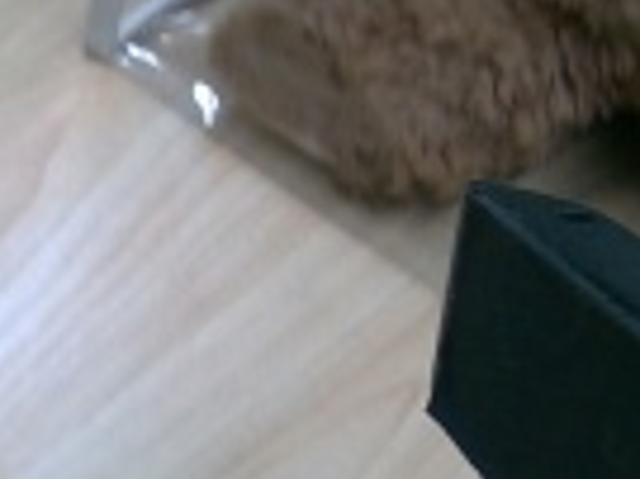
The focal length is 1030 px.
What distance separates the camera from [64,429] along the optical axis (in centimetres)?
24.4

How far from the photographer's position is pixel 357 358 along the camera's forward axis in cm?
27.6

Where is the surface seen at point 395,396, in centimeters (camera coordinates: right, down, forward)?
(1.8, 4.0, 27.1)

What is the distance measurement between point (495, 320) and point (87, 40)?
0.259m

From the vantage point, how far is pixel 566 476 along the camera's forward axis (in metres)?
0.095

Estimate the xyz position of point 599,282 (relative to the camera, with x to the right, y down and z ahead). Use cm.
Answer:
(2.2, 0.4, 9.4)

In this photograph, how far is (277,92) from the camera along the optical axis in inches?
12.15

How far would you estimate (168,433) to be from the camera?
0.250 metres

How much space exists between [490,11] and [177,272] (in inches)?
4.29

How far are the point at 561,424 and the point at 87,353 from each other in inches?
7.19

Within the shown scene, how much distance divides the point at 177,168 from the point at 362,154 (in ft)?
0.177

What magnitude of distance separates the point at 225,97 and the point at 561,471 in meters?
0.250

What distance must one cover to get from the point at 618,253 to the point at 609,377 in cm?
1.4

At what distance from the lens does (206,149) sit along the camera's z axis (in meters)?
0.316

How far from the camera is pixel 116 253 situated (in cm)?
28.3

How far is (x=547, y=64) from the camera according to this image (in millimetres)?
301

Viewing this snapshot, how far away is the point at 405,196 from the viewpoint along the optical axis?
0.304 m

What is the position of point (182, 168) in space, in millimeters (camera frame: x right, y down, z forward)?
(-41, -21, 309)
